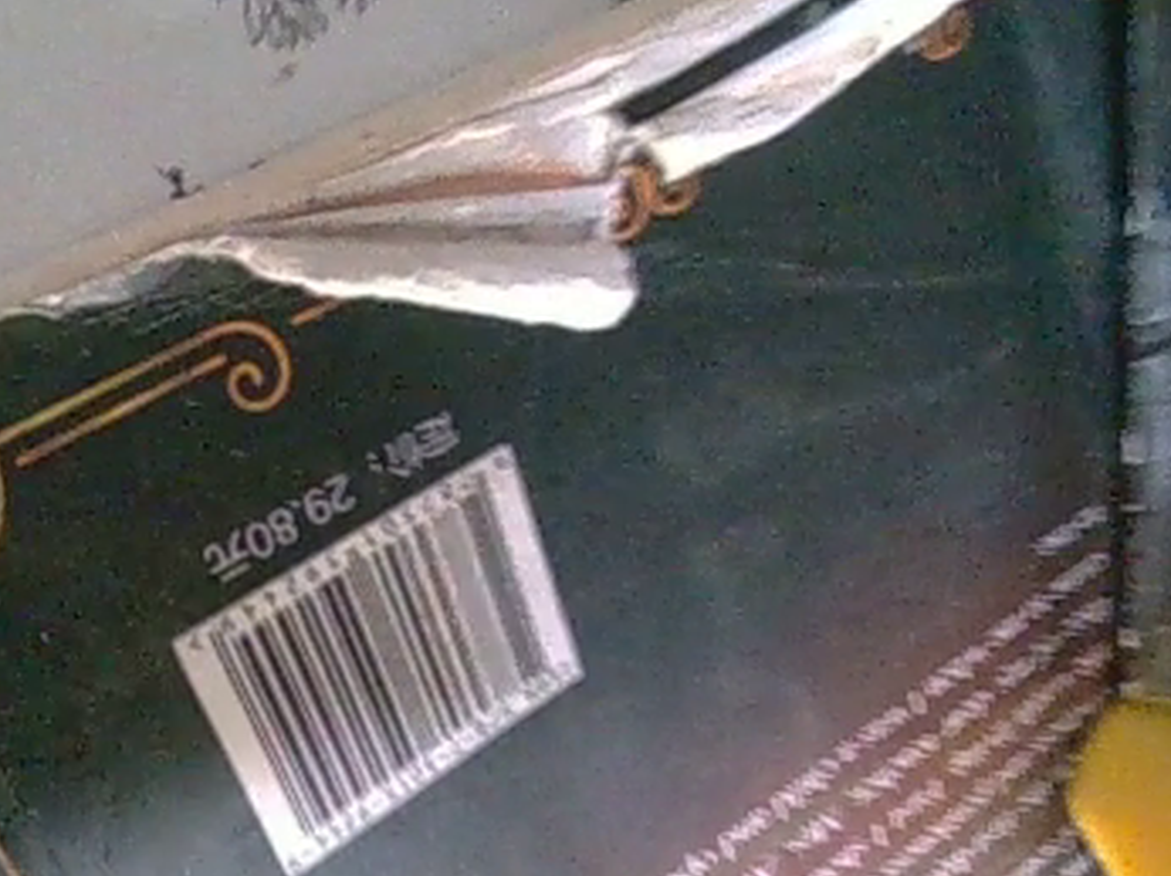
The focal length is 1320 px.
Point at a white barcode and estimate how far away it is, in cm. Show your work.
Position in the image: (377, 647)
Edge pixels: (231, 759), (551, 569)
Size in pixels = √((551 - 231)² + (759 - 569)²) = 372 px
Real size ≈ 3.0 cm
Depth = focal length · real size / size in pixels = 1320 · 3.0 / 372 = 10.6 cm
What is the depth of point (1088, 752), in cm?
15.7
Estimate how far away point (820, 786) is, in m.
0.135
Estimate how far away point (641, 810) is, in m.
0.122
